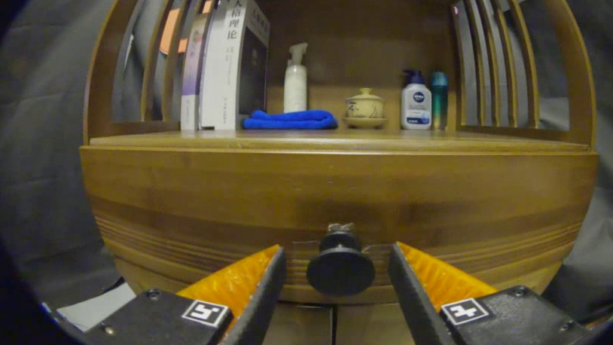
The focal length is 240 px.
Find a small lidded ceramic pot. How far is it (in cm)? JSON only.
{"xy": [364, 106], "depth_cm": 41.7}
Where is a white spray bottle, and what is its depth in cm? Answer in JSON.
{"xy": [296, 80], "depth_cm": 44.0}
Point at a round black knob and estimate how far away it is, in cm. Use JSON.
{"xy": [340, 268], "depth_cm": 10.8}
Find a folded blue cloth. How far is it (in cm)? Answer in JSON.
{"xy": [292, 120], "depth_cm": 35.3}
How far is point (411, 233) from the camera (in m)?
0.151
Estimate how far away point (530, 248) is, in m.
0.151
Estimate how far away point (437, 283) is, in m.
0.090
